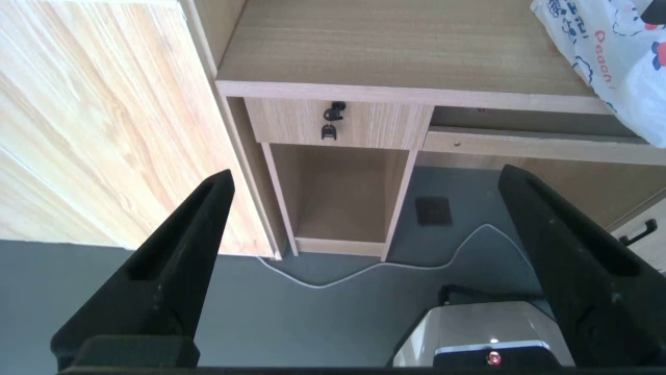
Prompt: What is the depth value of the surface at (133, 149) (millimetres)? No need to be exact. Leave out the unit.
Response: 621

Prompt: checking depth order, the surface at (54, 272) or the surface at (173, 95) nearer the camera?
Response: surface at (173, 95)

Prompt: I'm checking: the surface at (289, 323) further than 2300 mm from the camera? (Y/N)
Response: N.

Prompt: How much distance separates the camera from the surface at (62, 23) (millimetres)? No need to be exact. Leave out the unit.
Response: 425

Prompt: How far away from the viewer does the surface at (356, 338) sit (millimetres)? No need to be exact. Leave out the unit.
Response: 952

